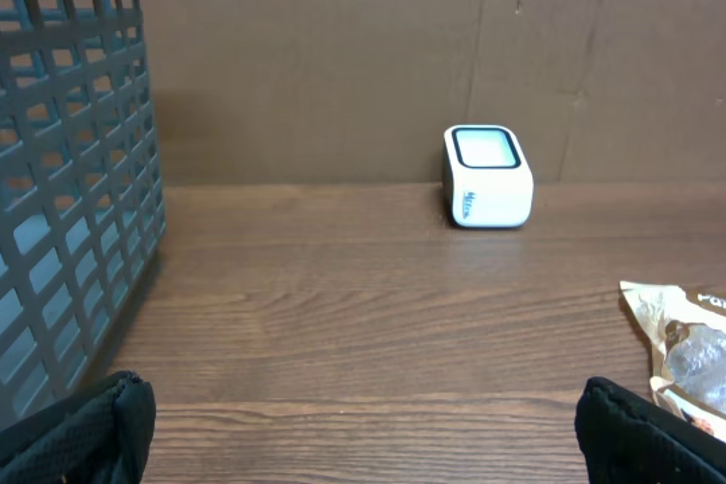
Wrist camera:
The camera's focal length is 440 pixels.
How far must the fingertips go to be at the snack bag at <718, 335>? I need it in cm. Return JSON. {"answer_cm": 31.7}
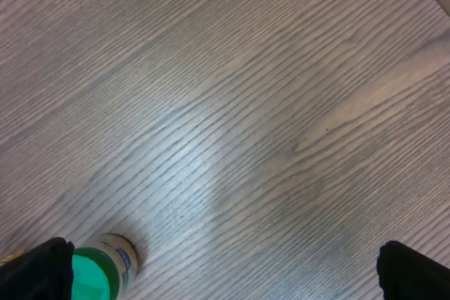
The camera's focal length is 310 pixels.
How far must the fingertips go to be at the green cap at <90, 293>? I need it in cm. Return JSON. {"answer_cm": 22.9}
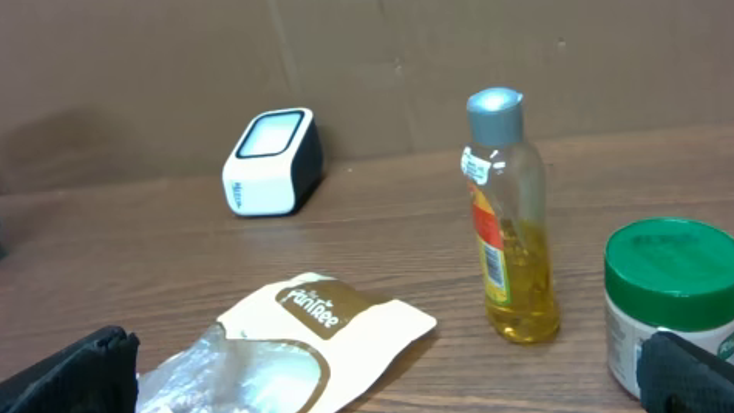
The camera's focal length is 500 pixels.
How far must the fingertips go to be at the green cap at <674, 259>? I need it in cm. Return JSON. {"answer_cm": 21.0}
